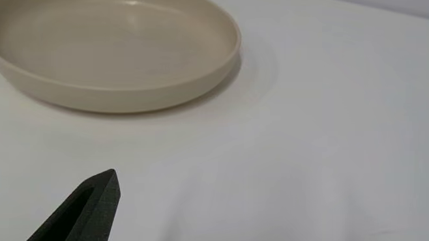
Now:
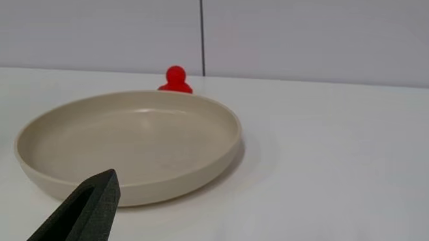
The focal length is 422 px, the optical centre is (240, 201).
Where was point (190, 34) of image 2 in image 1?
out of view
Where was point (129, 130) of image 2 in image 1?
[113, 24]
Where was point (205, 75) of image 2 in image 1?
out of view
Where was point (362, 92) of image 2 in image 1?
[374, 17]
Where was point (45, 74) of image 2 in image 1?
out of view
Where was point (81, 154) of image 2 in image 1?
[55, 45]
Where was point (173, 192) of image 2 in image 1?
[156, 104]
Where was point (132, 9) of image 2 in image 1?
out of view
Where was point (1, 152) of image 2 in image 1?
out of view
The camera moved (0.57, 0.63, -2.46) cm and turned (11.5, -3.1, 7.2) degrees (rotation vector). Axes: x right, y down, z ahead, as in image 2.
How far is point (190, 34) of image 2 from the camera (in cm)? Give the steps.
Match in image 1: out of view, so can't triangulate
Depth ≈ 62.1 cm
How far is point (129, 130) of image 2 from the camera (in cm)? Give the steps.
Match in image 1: (113, 24)
Lens distortion: small
Without the rotation = (113, 24) rotated by (-11.5, 3.1, -7.2) degrees = (129, 133)
Disparity in y = 133 - 130 = 3 px, too small to triangulate
Depth ≈ 45.7 cm
